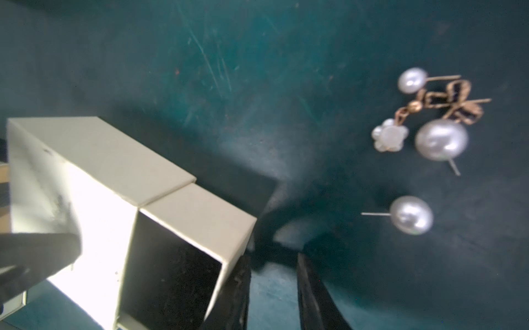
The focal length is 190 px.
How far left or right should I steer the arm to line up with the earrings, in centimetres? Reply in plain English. Probably 6.2 centimetres right.
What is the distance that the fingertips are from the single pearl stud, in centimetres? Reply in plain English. Roughly 6.9 centimetres.
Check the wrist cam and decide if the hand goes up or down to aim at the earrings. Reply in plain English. It's up.
